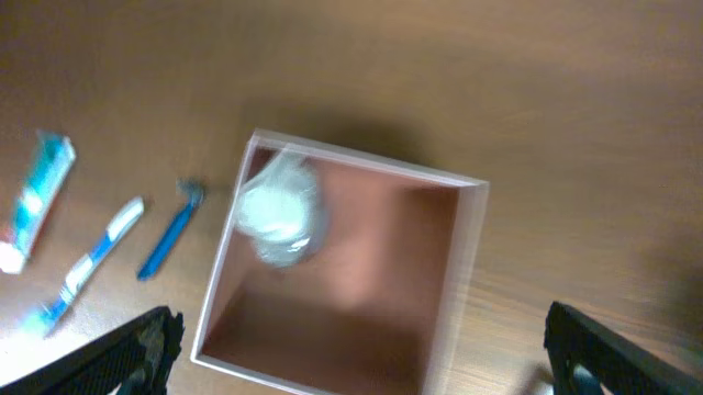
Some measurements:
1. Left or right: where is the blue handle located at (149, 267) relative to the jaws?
To line up with the blue handle located at (149, 267), the gripper must shift left.
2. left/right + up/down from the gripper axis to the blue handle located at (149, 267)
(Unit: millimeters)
To line the gripper up with the blue handle located at (149, 267) in its own frame, it should move 216 mm left and 157 mm down.
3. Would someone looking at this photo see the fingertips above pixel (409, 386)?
Yes.
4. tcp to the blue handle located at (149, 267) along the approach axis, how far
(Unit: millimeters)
The blue handle located at (149, 267) lies ahead of the gripper tips, along the gripper axis, by 242 mm.
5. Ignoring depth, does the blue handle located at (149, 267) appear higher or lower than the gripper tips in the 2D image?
In the 2D image, the blue handle located at (149, 267) appears higher than the gripper tips.
